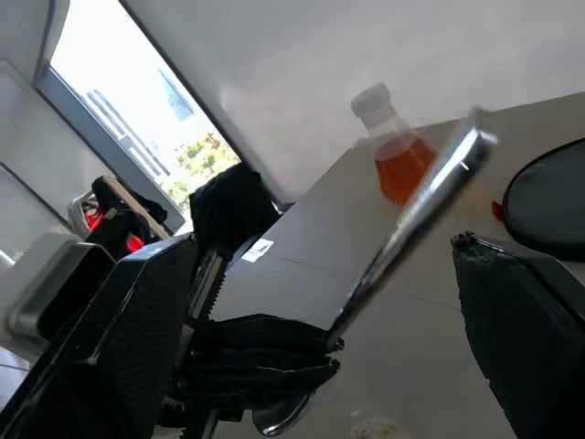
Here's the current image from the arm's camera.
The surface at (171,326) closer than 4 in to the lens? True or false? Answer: True
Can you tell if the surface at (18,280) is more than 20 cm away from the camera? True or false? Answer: False
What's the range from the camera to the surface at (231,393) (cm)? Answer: 14.9 cm
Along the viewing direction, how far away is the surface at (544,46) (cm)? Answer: 67.0 cm
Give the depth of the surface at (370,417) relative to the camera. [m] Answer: 0.320 m
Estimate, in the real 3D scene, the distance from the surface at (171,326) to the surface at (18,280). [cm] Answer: 11.2 cm
